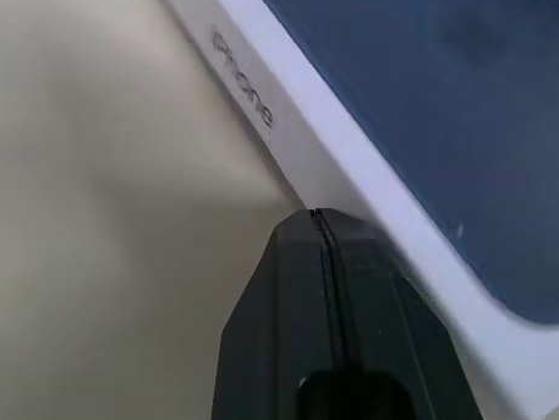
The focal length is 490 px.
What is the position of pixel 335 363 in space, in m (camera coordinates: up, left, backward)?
(-0.019, -0.007, -0.061)

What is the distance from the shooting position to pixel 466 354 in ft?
0.260

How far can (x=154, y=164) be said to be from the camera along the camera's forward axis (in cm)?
10.9

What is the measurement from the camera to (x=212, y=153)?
0.114m

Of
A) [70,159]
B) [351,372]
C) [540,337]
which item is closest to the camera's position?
[351,372]

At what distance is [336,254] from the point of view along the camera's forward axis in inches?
2.96

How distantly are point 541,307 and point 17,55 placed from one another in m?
0.121

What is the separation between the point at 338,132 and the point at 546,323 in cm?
4.8

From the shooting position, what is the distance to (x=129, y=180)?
10.6 centimetres

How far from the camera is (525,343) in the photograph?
0.263 ft

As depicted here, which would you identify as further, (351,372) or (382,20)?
(382,20)

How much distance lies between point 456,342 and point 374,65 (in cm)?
5.3

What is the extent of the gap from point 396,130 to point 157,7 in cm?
7.6

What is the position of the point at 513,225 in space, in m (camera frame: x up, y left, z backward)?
(-0.003, -0.042, -0.088)

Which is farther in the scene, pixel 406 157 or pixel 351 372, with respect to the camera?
pixel 406 157

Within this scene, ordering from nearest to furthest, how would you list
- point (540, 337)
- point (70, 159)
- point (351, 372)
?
point (351, 372) → point (540, 337) → point (70, 159)

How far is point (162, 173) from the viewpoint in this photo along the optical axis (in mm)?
108

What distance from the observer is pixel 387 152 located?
0.088 m

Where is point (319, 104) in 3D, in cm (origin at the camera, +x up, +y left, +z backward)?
(2.0, -0.7, -8.9)

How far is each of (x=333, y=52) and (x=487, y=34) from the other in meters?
0.037

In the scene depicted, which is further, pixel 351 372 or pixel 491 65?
pixel 491 65

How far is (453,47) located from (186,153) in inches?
2.49

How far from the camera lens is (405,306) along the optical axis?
6.6 cm
